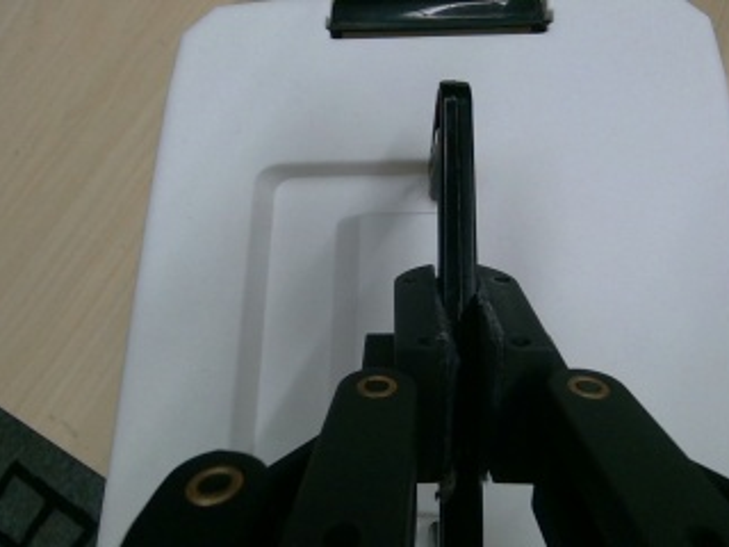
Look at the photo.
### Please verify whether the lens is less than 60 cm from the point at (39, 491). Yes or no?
no

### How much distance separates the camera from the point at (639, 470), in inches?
about 2.0 in

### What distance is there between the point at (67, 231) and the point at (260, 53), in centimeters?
about 22.0 cm

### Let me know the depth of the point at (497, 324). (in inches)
about 3.0 in

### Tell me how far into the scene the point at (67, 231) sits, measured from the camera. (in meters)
about 0.311 m

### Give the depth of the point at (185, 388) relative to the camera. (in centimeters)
about 12.3 cm

